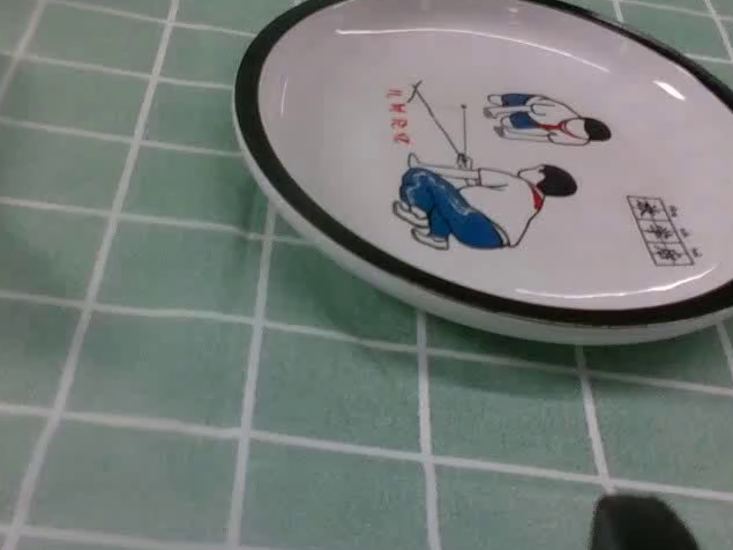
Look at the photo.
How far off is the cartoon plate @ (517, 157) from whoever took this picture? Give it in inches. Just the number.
14.6
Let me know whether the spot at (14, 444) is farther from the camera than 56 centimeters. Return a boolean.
false
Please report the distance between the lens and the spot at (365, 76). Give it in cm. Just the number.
38.9
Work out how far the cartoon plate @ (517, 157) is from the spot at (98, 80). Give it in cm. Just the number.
15.1
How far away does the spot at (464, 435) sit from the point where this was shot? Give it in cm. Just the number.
28.3
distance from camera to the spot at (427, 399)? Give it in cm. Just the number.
29.0
